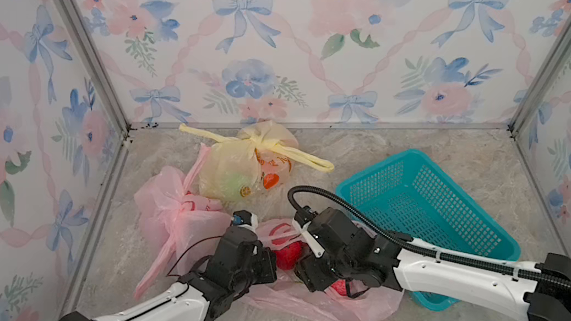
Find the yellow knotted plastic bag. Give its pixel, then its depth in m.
(260, 158), 1.044 m
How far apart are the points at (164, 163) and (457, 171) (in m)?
0.82
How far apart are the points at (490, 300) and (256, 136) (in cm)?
67.4
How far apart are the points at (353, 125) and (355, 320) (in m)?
0.65
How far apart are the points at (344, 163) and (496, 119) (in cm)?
51.7
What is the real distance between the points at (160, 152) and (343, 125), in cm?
54.8
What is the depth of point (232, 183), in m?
1.01
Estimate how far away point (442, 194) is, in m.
1.00
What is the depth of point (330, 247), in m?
0.67
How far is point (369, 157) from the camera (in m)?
1.17
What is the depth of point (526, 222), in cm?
103.4
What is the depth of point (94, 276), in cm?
94.3
